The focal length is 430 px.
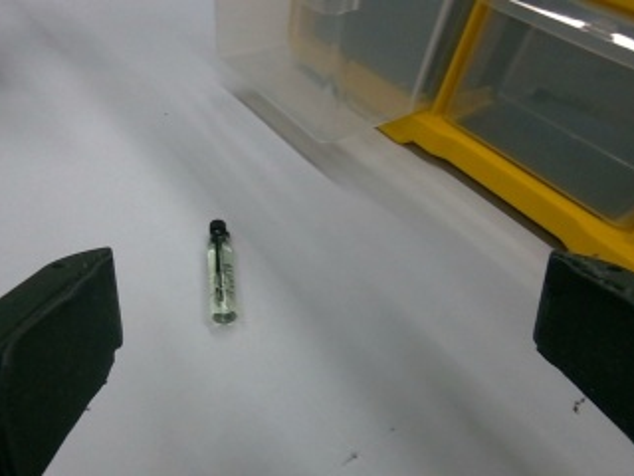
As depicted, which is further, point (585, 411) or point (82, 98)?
point (82, 98)

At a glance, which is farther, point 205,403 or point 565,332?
point 205,403

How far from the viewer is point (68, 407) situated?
2.66 inches

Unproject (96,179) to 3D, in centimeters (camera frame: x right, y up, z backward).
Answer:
(-11.4, 3.0, -21.4)

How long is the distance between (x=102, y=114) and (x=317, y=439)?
224 mm

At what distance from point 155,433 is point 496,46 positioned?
0.767 feet

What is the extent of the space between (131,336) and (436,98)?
0.690 feet

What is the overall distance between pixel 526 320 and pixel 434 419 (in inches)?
2.81

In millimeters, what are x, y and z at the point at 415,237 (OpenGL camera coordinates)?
(50, 1, -226)

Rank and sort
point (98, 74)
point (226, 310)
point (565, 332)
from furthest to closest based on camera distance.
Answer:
point (98, 74) > point (226, 310) > point (565, 332)

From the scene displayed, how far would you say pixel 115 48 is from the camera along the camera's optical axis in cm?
31.5

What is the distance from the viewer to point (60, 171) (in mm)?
214

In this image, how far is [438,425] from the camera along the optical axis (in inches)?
6.22

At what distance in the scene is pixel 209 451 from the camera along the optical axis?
0.450ft

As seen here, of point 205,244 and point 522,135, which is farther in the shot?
point 522,135

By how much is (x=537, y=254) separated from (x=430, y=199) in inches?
2.44

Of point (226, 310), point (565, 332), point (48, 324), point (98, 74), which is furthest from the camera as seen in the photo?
point (98, 74)

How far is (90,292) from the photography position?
7.4 cm

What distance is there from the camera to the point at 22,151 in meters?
0.22

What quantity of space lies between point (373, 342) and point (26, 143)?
0.21 meters

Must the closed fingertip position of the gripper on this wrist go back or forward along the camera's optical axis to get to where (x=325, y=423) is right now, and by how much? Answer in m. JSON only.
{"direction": "forward", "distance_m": 0.038}

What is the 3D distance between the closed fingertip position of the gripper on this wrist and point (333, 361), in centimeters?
6.9

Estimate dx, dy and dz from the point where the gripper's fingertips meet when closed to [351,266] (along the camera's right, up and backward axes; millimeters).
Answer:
(14, -7, -91)

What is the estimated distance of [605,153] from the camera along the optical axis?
20.6 centimetres

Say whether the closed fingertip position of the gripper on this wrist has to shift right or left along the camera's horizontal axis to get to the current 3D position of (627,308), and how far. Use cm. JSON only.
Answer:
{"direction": "right", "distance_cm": 5.0}

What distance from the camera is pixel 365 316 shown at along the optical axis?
0.18 metres

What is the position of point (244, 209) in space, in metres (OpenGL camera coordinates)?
(-0.037, 0.015, -0.218)
